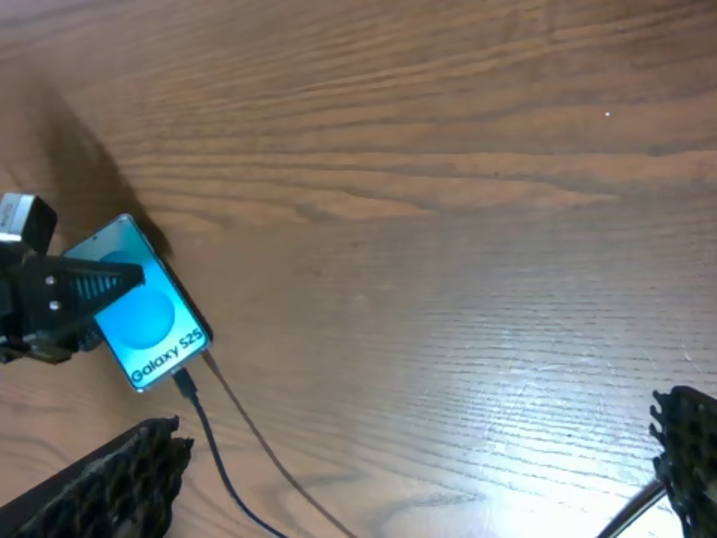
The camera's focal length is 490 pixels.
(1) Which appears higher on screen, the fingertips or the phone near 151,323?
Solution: The phone near 151,323
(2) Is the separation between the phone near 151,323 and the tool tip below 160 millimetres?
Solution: No
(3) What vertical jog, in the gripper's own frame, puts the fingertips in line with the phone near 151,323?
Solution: 134 millimetres down
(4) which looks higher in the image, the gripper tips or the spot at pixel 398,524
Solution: The gripper tips
